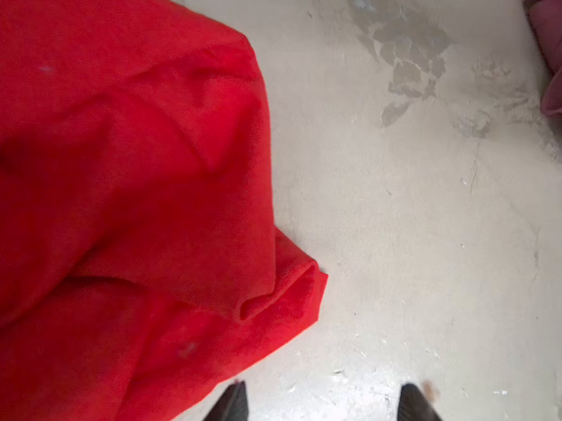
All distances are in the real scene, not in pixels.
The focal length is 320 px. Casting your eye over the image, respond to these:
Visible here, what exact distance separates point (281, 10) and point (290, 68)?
42mm

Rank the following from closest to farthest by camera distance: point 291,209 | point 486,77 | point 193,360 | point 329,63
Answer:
point 193,360 < point 291,209 < point 329,63 < point 486,77

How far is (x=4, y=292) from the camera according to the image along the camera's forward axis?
0.154m

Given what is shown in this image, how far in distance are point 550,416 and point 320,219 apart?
26.8cm

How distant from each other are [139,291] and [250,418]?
9.8cm

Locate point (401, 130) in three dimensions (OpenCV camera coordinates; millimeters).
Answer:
(99, -61, 253)

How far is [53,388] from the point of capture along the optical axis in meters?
0.141

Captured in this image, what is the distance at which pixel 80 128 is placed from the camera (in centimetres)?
16.1

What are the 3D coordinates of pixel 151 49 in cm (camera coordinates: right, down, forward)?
(-5.7, -6.8, 15.7)

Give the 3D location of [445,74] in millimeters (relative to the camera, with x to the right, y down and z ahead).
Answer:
(149, -115, 274)

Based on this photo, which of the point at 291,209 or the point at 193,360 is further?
the point at 291,209

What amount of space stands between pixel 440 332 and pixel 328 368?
0.096m

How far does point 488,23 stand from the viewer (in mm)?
299

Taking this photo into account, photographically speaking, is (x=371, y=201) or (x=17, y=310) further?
(x=371, y=201)

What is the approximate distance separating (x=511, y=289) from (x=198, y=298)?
0.265 metres

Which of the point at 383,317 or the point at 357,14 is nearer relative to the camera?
the point at 383,317

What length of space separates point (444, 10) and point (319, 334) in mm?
294

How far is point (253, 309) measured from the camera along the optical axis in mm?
161

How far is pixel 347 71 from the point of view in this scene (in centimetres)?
24.8

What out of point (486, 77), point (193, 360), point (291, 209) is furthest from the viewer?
point (486, 77)

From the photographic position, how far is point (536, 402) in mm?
246

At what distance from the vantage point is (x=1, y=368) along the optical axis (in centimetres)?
14.4

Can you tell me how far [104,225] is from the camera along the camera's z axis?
167mm
